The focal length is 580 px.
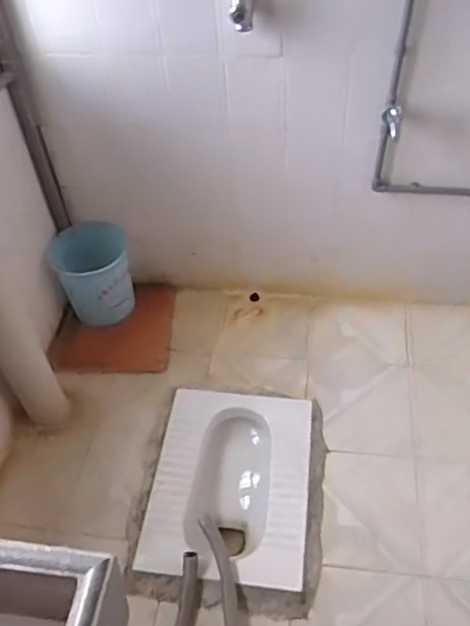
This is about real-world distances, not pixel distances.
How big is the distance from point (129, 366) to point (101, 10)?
3.238ft

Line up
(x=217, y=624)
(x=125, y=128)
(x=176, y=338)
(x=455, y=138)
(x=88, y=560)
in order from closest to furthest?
(x=88, y=560), (x=217, y=624), (x=455, y=138), (x=125, y=128), (x=176, y=338)

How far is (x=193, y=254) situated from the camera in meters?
1.970

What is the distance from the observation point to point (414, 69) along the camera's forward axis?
4.450 ft

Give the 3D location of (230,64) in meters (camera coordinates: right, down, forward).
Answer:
(-0.010, -0.617, 1.425)

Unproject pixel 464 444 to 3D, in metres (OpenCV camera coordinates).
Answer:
(0.656, 0.376, 1.654)

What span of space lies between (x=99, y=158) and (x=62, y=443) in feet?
2.759

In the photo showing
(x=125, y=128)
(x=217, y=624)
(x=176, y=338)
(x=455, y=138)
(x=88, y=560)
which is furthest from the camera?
(x=176, y=338)

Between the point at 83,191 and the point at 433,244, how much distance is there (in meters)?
1.088

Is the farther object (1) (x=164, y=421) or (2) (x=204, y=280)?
(2) (x=204, y=280)

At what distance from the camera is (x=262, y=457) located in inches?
64.66

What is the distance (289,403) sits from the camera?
1.684m

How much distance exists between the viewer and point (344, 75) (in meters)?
1.400

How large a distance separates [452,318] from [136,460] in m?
1.058

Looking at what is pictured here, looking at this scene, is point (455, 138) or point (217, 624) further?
point (455, 138)

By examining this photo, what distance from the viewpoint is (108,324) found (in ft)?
6.108

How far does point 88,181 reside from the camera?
69.72 inches

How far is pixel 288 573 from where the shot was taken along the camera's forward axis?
4.557 ft

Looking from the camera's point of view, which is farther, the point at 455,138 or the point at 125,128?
the point at 125,128

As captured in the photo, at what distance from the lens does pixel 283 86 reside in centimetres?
146.1

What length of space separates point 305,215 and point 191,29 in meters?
0.628

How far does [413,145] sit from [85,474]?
1.267 meters

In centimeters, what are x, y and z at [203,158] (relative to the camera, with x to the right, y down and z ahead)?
(-9.3, -45.6, 170.1)
